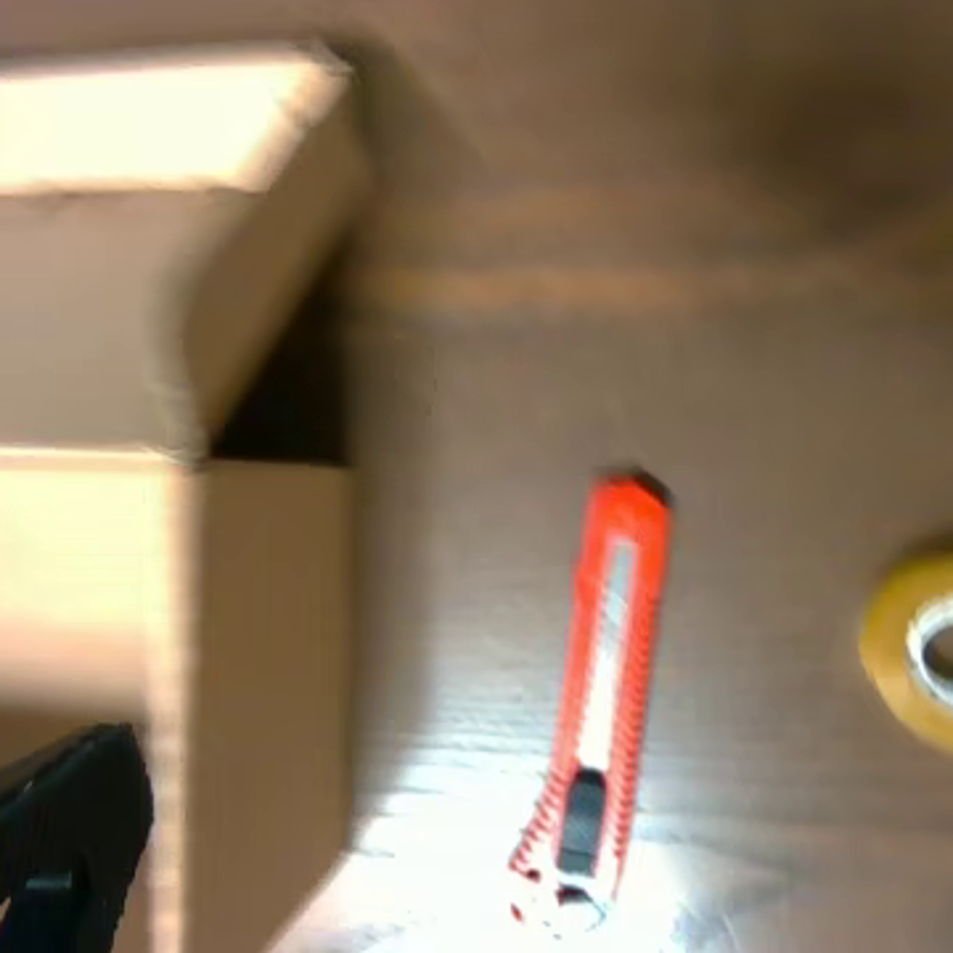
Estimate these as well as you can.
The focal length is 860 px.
Along the tool's pointing axis, how far past the tip is the red utility knife?
Answer: ~12.4cm
Sideways adjustment for the red utility knife?
Answer: Right by 0.3cm
which way to nudge the arm for the box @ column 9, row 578, left or right
Answer: Left
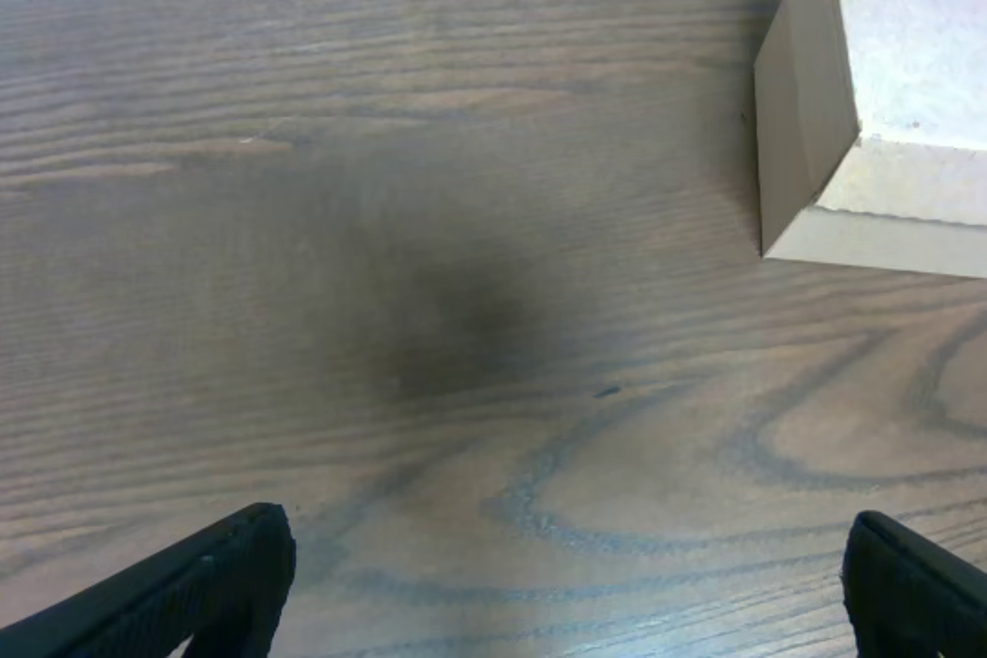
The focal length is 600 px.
Along the tool's pointing axis, how far past the tip is the box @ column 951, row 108?
Answer: ~16.4cm
Sideways adjustment for the box?
Answer: Right by 14.6cm
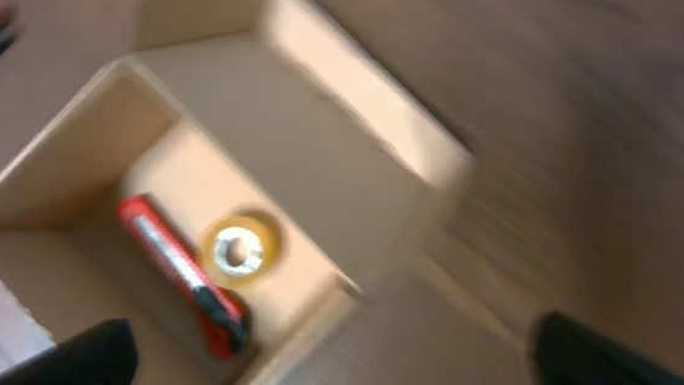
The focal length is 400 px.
Along the tool's pointing axis, how far past the tip is the box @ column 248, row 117?
Answer: ~16.9cm
Sideways adjustment for the yellow tape roll?
Answer: Left by 6.3cm
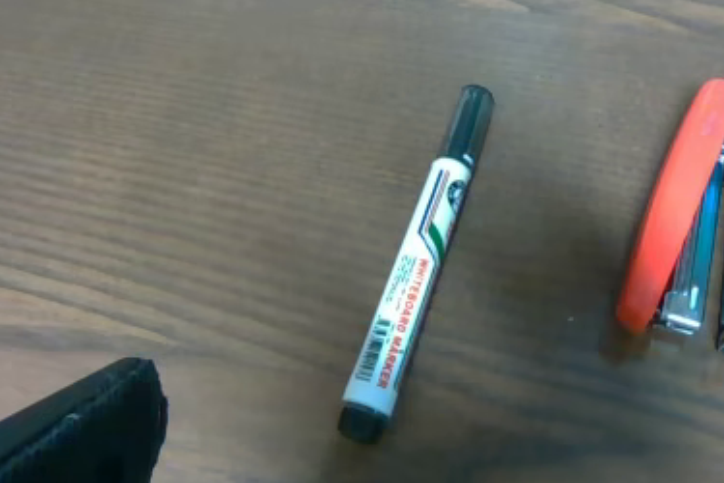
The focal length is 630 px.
Along the tool's pointing axis, how far past the tip is the black-and-white marker pen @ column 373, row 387?
Answer: ~7.0cm
Sideways adjustment for the black-and-white marker pen?
Answer: Left by 2.2cm
